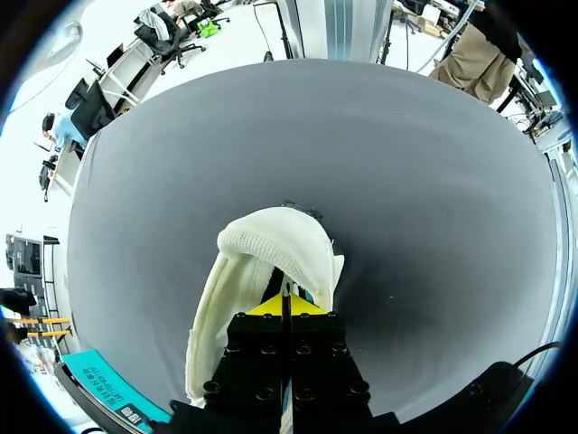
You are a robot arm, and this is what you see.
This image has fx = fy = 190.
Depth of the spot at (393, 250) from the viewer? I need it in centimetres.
16.4 centimetres
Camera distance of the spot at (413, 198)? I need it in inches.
6.7 inches
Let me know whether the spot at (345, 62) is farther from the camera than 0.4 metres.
no
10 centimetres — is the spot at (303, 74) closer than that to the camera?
no
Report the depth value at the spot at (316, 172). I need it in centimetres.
19.1 centimetres
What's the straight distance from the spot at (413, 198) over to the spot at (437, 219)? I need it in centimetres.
3.8 centimetres
